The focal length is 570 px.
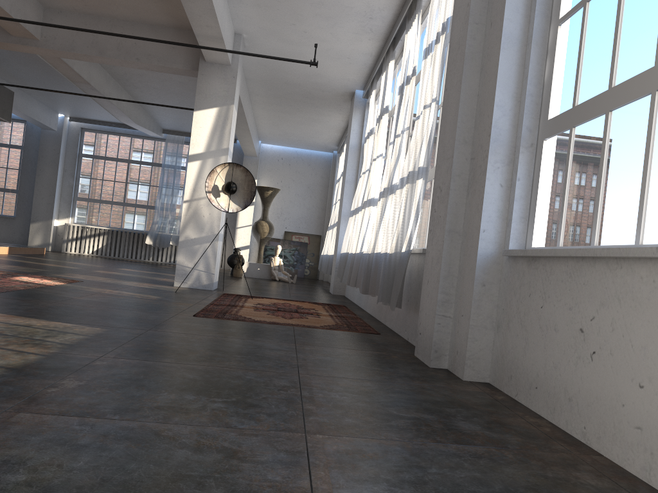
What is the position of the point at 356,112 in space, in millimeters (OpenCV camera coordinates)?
(70, -2862, 11074)

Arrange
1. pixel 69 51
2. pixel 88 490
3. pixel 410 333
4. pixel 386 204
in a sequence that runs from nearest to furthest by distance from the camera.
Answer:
pixel 88 490
pixel 410 333
pixel 386 204
pixel 69 51

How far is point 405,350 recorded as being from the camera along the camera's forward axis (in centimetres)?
471

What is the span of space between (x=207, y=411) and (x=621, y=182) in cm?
212

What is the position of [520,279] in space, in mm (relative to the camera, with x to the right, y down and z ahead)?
(991, 123, 3377)

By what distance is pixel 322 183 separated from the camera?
17833 millimetres

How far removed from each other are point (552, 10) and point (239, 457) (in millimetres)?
3267

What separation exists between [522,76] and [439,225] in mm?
1160

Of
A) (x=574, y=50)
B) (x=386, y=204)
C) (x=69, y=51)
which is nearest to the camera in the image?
(x=574, y=50)

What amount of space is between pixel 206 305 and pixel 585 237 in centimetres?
454

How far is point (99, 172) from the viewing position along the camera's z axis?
55.8 feet

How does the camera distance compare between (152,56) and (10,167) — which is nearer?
(152,56)

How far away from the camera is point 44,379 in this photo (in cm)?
257

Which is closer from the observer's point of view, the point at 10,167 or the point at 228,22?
the point at 228,22

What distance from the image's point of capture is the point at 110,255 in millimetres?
16798

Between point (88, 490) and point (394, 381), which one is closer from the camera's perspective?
point (88, 490)

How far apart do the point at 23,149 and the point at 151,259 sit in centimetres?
493

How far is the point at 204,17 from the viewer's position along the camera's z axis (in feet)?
23.0

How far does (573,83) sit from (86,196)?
16.6 metres

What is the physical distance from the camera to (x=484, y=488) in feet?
6.03

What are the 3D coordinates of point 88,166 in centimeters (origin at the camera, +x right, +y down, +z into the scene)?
(-789, -276, 1698)

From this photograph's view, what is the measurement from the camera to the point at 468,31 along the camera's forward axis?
402cm

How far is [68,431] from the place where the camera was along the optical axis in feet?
6.35
